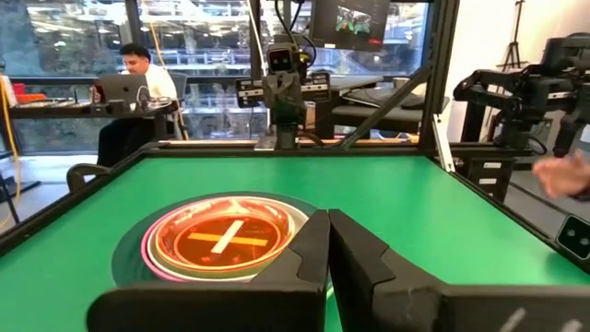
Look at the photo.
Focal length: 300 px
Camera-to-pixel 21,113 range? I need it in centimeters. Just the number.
181
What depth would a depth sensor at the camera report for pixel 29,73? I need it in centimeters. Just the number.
285
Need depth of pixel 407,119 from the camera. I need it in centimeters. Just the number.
101
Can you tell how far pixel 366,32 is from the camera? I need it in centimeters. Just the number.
126
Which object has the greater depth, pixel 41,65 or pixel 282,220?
pixel 41,65
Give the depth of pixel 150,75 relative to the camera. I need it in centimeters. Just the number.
230
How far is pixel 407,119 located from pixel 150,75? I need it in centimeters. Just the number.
207
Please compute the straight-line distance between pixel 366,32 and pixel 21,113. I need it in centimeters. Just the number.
207
